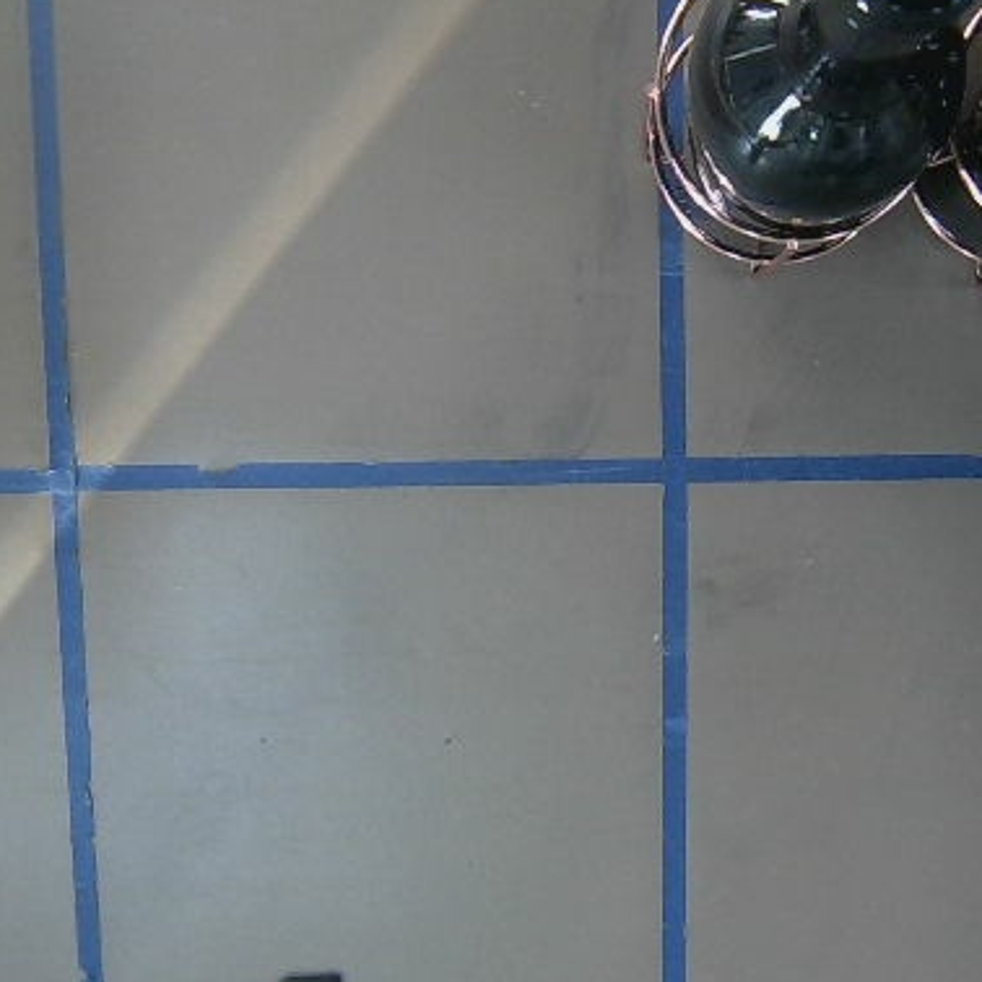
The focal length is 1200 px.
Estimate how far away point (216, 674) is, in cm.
48.8
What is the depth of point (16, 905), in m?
0.500
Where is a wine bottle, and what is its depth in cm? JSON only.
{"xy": [827, 42], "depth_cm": 27.0}
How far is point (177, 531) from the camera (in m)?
0.481
